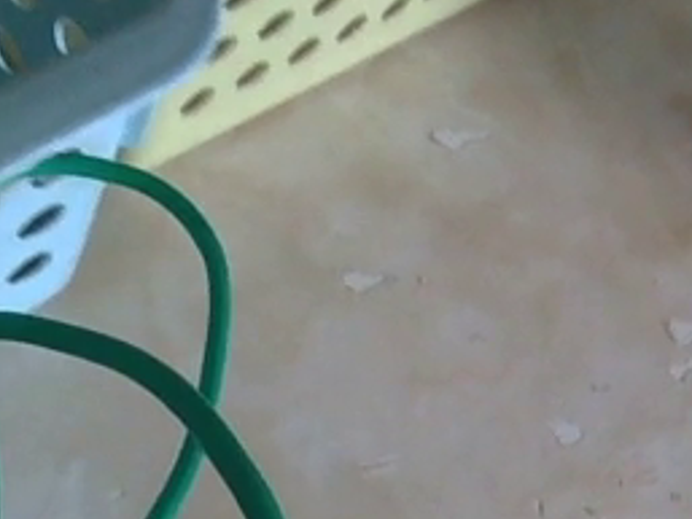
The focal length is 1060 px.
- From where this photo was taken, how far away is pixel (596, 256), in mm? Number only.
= 258
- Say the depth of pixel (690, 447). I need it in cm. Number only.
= 23.7
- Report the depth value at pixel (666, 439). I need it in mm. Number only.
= 236
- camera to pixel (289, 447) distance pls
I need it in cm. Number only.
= 20.3
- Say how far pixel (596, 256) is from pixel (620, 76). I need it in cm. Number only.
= 6.5
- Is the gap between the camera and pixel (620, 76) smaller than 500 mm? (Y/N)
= Y
